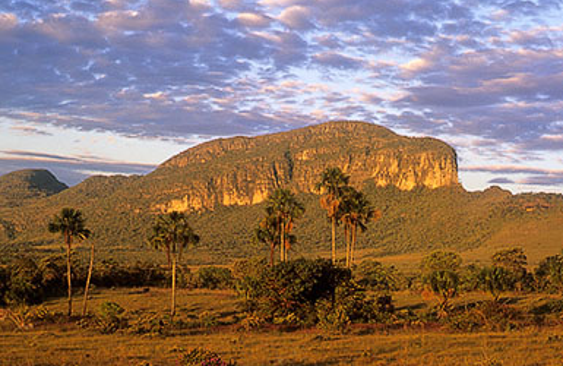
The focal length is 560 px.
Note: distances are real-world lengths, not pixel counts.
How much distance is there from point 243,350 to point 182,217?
2983 cm

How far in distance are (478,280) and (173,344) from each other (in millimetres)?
42197

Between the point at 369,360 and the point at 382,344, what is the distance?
6640mm

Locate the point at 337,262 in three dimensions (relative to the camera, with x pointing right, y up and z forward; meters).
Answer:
(5.63, -8.01, 56.13)

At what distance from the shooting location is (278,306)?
151 ft

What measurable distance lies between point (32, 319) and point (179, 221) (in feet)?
51.1

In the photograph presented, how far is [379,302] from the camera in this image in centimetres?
4797

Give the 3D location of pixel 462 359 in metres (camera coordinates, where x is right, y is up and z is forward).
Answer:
(7.53, -7.31, 22.94)

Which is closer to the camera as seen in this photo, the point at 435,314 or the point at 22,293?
the point at 435,314

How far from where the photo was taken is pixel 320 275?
4695 cm

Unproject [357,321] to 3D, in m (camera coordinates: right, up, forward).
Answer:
(5.86, -10.58, 42.81)

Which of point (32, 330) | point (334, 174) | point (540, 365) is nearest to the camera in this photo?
point (540, 365)

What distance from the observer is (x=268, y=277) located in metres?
46.8

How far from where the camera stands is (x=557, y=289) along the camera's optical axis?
7094 centimetres

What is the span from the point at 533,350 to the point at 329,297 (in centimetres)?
2250

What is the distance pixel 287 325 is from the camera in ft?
137

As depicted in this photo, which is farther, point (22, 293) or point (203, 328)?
point (22, 293)

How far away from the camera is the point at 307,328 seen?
138 ft

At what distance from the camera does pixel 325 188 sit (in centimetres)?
5930

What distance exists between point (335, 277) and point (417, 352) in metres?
21.0

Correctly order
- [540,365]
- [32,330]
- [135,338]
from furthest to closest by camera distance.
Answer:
[32,330] > [135,338] > [540,365]

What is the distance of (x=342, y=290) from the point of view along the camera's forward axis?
45.0 metres

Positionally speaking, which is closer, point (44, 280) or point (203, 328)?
point (203, 328)
